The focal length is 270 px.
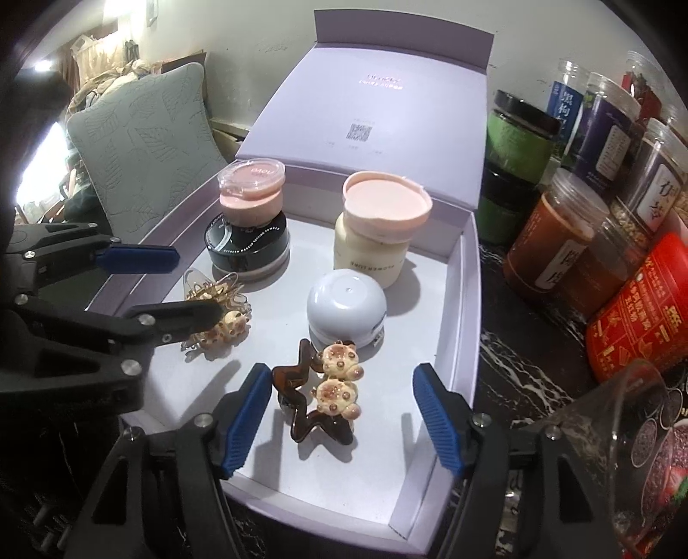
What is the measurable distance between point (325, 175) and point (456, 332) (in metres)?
0.160

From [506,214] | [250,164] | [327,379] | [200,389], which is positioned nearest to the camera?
[327,379]

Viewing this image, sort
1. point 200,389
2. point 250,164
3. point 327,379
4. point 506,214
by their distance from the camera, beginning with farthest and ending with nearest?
1. point 506,214
2. point 250,164
3. point 200,389
4. point 327,379

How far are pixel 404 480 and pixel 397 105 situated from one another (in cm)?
29.9

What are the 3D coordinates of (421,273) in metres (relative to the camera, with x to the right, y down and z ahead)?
(0.067, -0.021, 0.216)

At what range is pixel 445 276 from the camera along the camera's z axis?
21.6 cm

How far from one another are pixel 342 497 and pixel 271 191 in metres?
0.208

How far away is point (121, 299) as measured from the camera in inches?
5.53

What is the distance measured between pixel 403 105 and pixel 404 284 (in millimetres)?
174

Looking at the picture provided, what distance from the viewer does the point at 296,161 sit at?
20.7 cm

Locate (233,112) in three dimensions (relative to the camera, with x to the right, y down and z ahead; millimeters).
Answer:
(-371, -632, 685)

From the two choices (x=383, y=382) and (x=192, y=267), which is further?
(x=192, y=267)

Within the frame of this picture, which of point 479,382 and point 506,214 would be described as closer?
point 479,382

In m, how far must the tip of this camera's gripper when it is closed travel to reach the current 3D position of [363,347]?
0.047

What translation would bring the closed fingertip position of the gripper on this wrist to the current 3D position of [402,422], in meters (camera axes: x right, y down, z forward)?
(0.036, 0.040, 0.017)

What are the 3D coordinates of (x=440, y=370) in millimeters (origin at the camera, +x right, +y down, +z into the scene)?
(61, 45, 152)

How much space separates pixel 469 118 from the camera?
189mm

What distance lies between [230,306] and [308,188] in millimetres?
127

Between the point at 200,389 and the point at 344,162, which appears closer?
the point at 200,389

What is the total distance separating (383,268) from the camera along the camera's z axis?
176 mm

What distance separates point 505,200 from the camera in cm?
20.7

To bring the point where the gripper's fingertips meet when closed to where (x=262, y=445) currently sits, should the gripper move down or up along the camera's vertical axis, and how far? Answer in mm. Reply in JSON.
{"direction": "down", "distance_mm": 50}

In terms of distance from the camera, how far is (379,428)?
14.4 cm

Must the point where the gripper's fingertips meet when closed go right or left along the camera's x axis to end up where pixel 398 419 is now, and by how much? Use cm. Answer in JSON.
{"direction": "right", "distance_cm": 3.4}

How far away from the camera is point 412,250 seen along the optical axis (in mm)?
231

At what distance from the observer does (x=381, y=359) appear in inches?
6.70

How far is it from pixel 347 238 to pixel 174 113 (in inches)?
30.78
